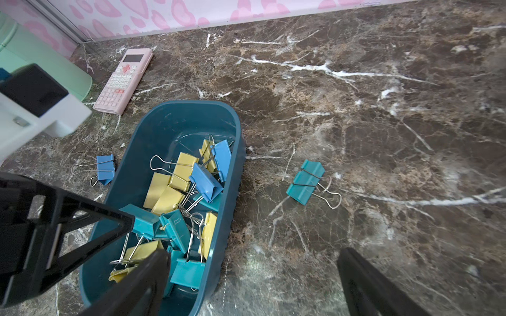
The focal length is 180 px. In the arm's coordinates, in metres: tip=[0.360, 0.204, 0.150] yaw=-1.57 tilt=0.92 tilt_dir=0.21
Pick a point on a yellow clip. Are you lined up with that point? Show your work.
Yellow clip: at (160, 179)
Spot straight below the gripper: (281, 252)
Offset right in the picture ≈ -0.176 m
Offset up in the picture ≈ 0.092 m
Picture right, in the arm's axes = (cos(yaw), sin(yaw)) = (cos(-1.57), sin(-1.57)) = (0.001, -1.000)
Picture up, in the arm's axes = (-sin(yaw), cos(yaw)) = (1.000, 0.001)
Move = offset right × picture right + offset up × picture up = -0.176 × (0.001, -1.000) + 0.092 × (1.000, 0.001) = (0.092, 0.176) m
New position = tip + move = (0.360, 0.204) + (0.092, 0.176) = (0.452, 0.380) m
Length of the move = √(0.092² + 0.176²) = 0.199 m
Lined up (within 0.02 m)? 0.199 ≥ 0.02, so no
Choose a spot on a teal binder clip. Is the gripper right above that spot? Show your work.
Teal binder clip: at (146, 224)
Spot straight below the gripper: (281, 252)
Offset right in the picture ≈ -0.165 m
Offset up in the picture ≈ 0.028 m
Picture right, in the arm's axes = (cos(yaw), sin(yaw)) = (cos(-1.57), sin(-1.57)) = (0.001, -1.000)
Picture up, in the arm's axes = (-sin(yaw), cos(yaw)) = (1.000, 0.001)
Move = offset right × picture right + offset up × picture up = -0.165 × (0.001, -1.000) + 0.028 × (1.000, 0.001) = (0.028, 0.165) m
New position = tip + move = (0.360, 0.204) + (0.028, 0.165) = (0.388, 0.369) m
Length of the move = √(0.028² + 0.165²) = 0.167 m
Lined up (within 0.02 m)? 0.167 ≥ 0.02, so no
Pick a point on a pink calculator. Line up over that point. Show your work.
Pink calculator: at (116, 93)
Spot straight below the gripper: (281, 252)
Offset right in the picture ≈ -0.332 m
Offset up in the picture ≈ 0.284 m
Picture right, in the arm's axes = (cos(yaw), sin(yaw)) = (cos(-1.57), sin(-1.57)) = (0.001, -1.000)
Picture up, in the arm's axes = (-sin(yaw), cos(yaw)) = (1.000, 0.001)
Move = offset right × picture right + offset up × picture up = -0.332 × (0.001, -1.000) + 0.284 × (1.000, 0.001) = (0.284, 0.332) m
New position = tip + move = (0.360, 0.204) + (0.284, 0.332) = (0.644, 0.536) m
Length of the move = √(0.284² + 0.332²) = 0.437 m
Lined up already (within 0.02 m)? 0.437 ≥ 0.02, so no
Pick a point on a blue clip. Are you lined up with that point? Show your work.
Blue clip: at (209, 188)
Spot straight below the gripper: (281, 252)
Offset right in the picture ≈ -0.082 m
Offset up in the picture ≈ 0.068 m
Picture right, in the arm's axes = (cos(yaw), sin(yaw)) = (cos(-1.57), sin(-1.57)) = (0.001, -1.000)
Picture up, in the arm's axes = (-sin(yaw), cos(yaw)) = (1.000, 0.001)
Move = offset right × picture right + offset up × picture up = -0.082 × (0.001, -1.000) + 0.068 × (1.000, 0.001) = (0.068, 0.082) m
New position = tip + move = (0.360, 0.204) + (0.068, 0.082) = (0.428, 0.286) m
Length of the move = √(0.068² + 0.082²) = 0.107 m
Lined up (within 0.02 m)? 0.107 ≥ 0.02, so no
